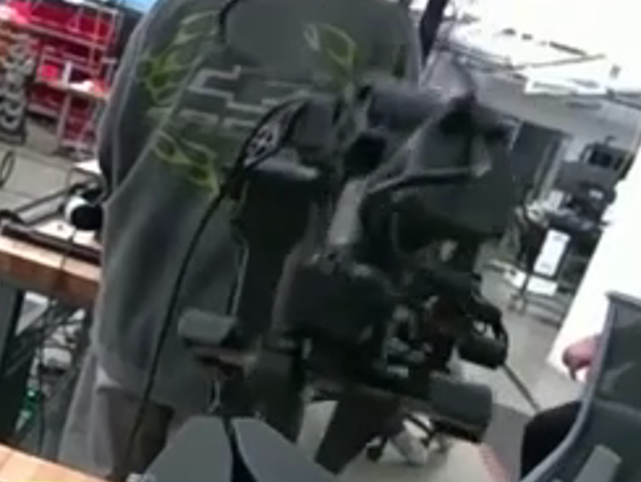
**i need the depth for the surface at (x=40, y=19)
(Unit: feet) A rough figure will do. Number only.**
17

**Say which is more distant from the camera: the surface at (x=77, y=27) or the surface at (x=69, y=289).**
surface at (x=77, y=27)

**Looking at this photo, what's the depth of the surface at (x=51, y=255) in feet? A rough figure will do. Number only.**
6

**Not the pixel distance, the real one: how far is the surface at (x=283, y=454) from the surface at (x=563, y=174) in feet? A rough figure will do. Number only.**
17

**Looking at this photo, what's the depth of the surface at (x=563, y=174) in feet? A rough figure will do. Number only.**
17

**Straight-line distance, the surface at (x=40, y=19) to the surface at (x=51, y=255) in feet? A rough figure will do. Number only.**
12

